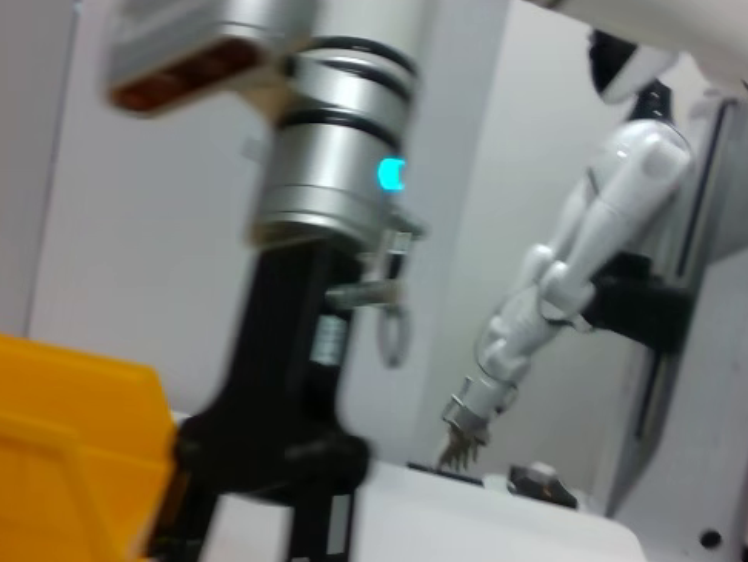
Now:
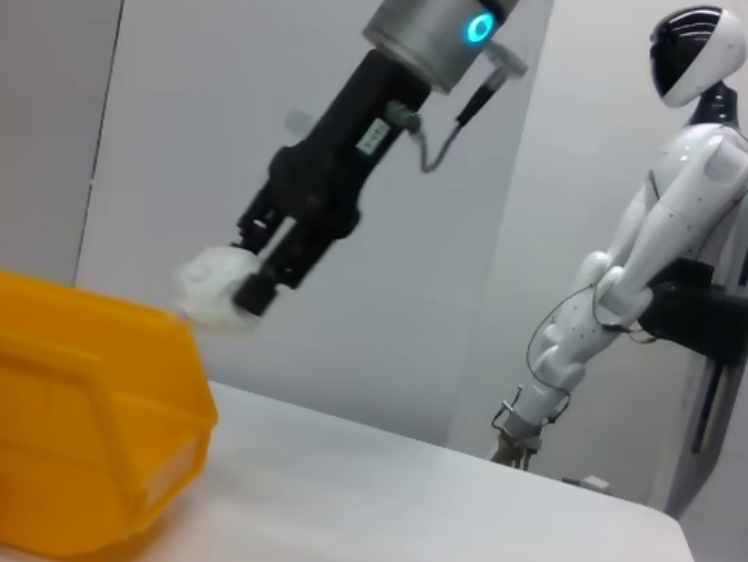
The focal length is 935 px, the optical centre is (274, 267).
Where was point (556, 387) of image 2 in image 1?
[503, 380]
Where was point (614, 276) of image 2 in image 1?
[557, 271]
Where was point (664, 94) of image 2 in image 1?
[601, 91]
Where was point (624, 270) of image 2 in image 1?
[566, 265]
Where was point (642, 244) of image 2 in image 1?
[583, 239]
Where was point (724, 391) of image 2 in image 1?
[664, 378]
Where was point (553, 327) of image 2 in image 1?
[499, 319]
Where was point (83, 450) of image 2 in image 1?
[59, 522]
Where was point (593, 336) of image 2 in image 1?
[538, 330]
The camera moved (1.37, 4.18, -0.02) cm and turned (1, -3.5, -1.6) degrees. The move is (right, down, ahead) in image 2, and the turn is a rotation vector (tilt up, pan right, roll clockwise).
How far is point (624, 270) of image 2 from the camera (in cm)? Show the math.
Match in image 1: (566, 265)
Lens distortion: small
With the camera's turn undone = (566, 265) rotated by (-1, 3.5, 1.6) degrees = (630, 291)
Disparity in y = 291 − 270 = 21 px
Pixels from centre = 291 − 267 = 24 px
Depth = (focal length × move down − pixels from centre × move ahead) / disparity = (935 × 4.18 − 24 × (-0.02)) / 21 = (3908.3 − (-0.48)) / 21 = 3908.78 / 21 = 186.1 cm
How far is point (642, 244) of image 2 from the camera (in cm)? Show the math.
Match in image 1: (583, 239)
Lens distortion: small
With the camera's turn undone = (583, 239) rotated by (-1, 3.5, 1.6) degrees = (648, 265)
Disparity in y = 265 − 244 = 21 px
Pixels from centre = 265 − 267 = -2 px
Depth = (focal length × move down − pixels from centre × move ahead) / disparity = (935 × 4.18 − (-2) × (-0.02)) / 21 = (3908.3 − 0.04) / 21 = 3908.26 / 21 = 186.1 cm
